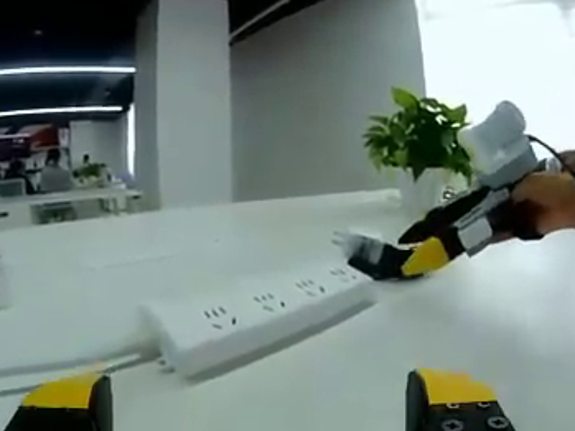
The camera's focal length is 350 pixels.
the spot at 297,250 to the green potted plant at 419,132 straight line:
22.8 inches
spatial distance the long white rectangular power strip at 259,316 to the spot at 513,175:
10.7 inches
3D distance between the spot at 333,127 and the spot at 213,181:
44.7 inches
camera range to the green potted plant at 419,132:
35.1 inches
distance camera to the long white rectangular power strip at 259,316:
9.6 inches
the spot at 513,421 / the spot at 317,86 distance:
122.1 inches
